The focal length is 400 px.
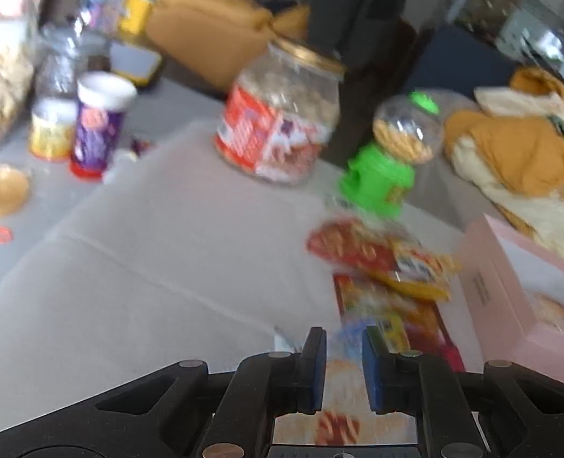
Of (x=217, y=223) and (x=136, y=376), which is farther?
(x=217, y=223)

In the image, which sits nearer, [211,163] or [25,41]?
[211,163]

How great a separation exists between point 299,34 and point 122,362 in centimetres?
146.2

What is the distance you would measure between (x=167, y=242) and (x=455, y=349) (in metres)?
0.235

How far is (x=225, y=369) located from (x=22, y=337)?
0.381ft

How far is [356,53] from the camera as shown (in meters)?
1.399

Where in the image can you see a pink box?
(546, 313)

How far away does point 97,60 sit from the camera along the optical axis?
1.778ft

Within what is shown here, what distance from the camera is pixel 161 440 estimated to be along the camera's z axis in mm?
62

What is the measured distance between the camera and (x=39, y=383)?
0.532 ft

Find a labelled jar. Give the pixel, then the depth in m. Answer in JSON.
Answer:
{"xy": [282, 119], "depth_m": 0.387}

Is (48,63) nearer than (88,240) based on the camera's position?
No

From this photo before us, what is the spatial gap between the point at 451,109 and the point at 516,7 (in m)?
0.652

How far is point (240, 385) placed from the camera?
0.277 ft

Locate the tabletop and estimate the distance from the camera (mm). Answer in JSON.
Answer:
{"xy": [87, 271], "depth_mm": 233}

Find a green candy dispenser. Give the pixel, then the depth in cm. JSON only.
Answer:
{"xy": [389, 151], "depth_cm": 45.0}

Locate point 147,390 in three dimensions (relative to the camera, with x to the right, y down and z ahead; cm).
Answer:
(-3.1, 3.6, 8.3)

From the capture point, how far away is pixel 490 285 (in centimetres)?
35.5

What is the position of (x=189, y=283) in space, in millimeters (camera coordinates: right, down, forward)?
(-62, 35, 264)

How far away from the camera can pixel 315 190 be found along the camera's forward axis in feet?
1.495

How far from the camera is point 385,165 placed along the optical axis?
459 mm
